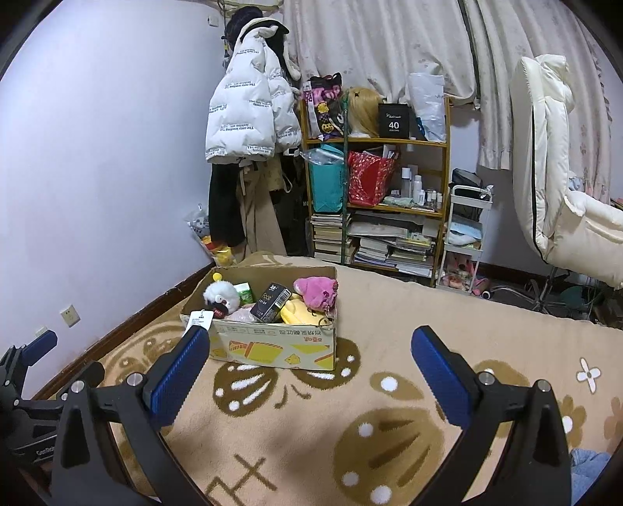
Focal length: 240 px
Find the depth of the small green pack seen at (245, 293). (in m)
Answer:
~0.431 m
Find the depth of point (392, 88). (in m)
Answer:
~0.896 m
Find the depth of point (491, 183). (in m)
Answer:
~0.981 m
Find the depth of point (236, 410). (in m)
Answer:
~0.300 m
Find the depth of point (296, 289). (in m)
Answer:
~0.349 m
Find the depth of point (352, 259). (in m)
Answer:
~1.272 m
